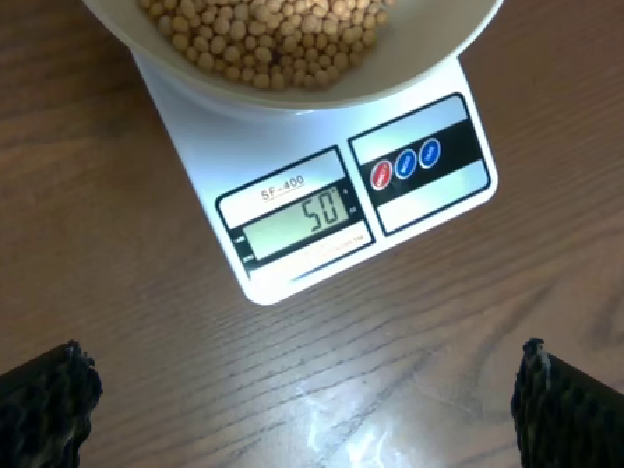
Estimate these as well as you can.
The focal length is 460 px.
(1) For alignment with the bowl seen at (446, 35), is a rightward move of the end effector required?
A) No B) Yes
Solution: B) Yes
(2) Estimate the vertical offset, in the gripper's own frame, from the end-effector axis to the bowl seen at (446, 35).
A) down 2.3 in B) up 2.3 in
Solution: B) up 2.3 in
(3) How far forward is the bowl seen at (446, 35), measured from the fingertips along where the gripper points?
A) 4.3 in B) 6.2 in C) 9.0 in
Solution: A) 4.3 in
